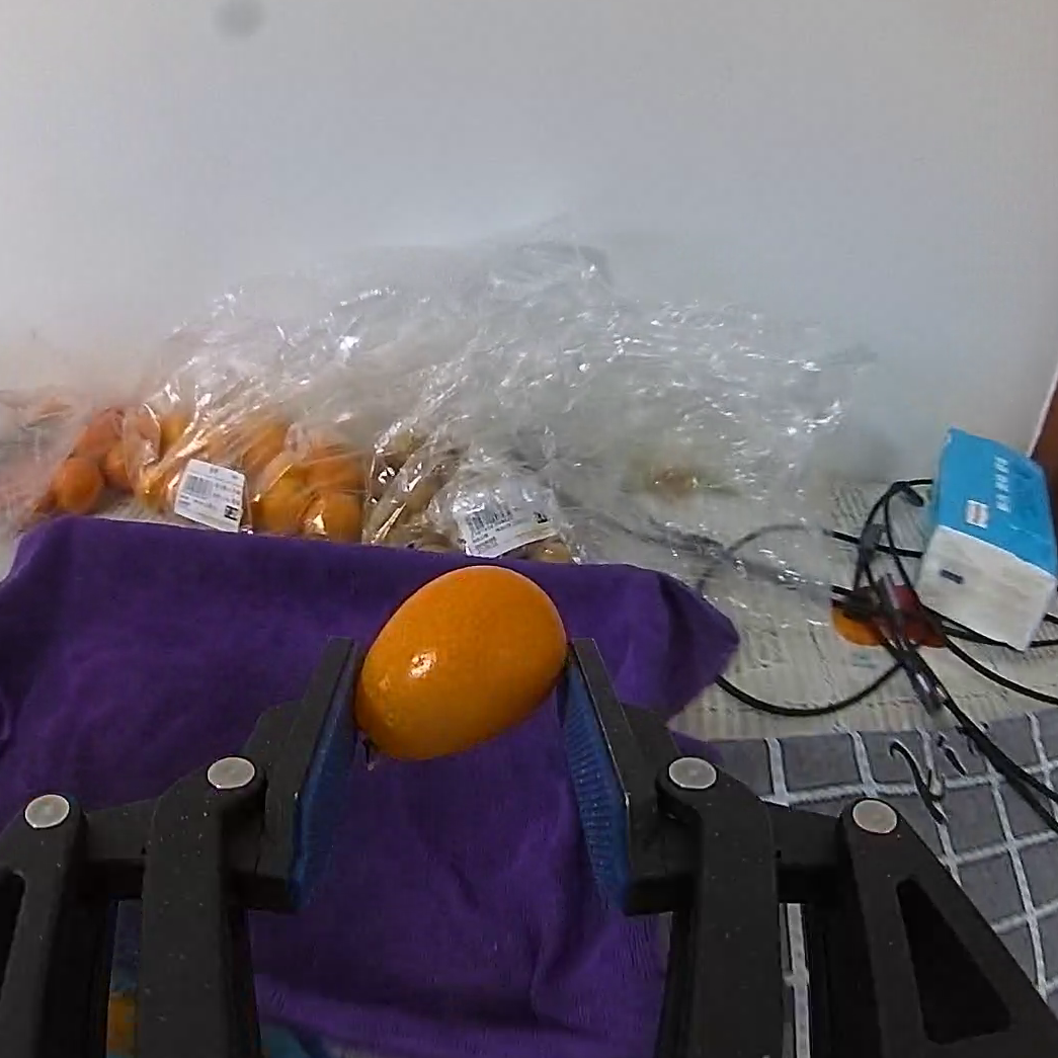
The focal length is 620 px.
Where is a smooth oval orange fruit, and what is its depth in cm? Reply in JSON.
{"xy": [474, 650], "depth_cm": 10.4}
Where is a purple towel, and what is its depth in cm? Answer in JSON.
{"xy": [457, 939], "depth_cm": 17.6}
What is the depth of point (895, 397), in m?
0.367
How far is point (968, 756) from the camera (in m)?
0.205
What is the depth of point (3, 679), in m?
0.246
